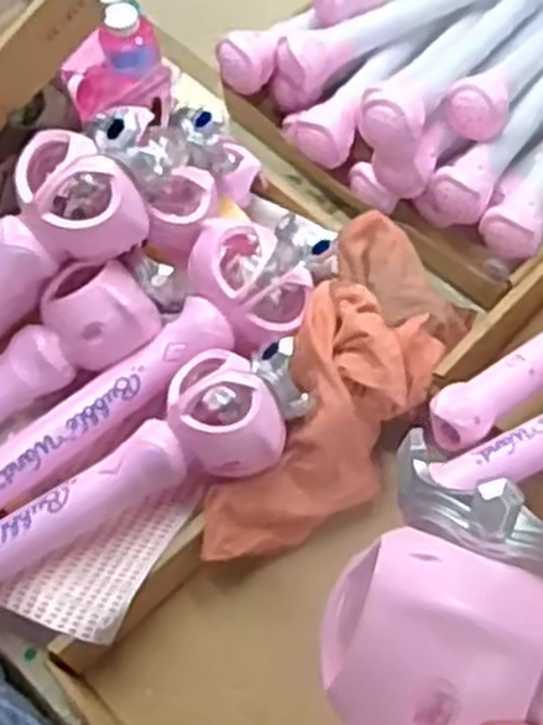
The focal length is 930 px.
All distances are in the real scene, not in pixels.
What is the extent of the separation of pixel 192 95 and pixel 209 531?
501 millimetres

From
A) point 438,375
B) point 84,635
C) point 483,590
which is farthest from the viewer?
point 438,375

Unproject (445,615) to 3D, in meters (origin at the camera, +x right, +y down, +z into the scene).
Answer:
(0.056, 0.081, 0.288)

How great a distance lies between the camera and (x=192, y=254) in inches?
29.73

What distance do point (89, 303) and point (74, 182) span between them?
0.286 ft

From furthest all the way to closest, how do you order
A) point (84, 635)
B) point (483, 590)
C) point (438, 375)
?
point (438, 375) → point (84, 635) → point (483, 590)

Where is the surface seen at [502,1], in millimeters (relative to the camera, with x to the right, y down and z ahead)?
(228, -352, 906)

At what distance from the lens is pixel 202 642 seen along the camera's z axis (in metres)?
0.704

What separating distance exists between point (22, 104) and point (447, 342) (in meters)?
0.373

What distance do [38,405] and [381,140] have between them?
34.8 cm

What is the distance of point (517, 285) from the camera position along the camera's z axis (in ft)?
2.521

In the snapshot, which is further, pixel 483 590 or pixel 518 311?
pixel 518 311

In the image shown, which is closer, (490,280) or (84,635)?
(84,635)

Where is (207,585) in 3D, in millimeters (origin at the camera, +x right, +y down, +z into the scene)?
(-48, 173, 722)

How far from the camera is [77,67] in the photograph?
1008 millimetres

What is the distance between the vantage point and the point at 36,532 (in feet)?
2.214

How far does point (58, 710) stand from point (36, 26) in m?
0.496

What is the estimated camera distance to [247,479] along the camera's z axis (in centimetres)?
69.7

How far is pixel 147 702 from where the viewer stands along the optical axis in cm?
67.6

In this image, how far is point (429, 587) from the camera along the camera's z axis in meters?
0.292

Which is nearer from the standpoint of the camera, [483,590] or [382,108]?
[483,590]

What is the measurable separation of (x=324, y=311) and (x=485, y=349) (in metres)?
0.143

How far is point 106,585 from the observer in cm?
67.5
